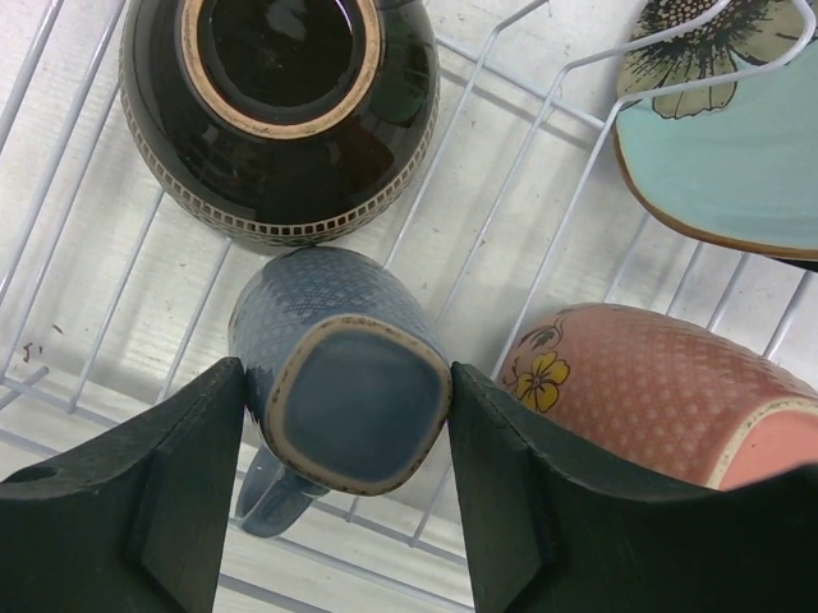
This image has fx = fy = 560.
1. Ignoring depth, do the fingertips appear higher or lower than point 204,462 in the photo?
Higher
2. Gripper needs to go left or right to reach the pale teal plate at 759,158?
Right
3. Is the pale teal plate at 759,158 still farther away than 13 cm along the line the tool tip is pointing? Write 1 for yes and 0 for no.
0
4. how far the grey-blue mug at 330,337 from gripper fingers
0.027 m
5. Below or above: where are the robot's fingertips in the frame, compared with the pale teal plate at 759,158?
Below
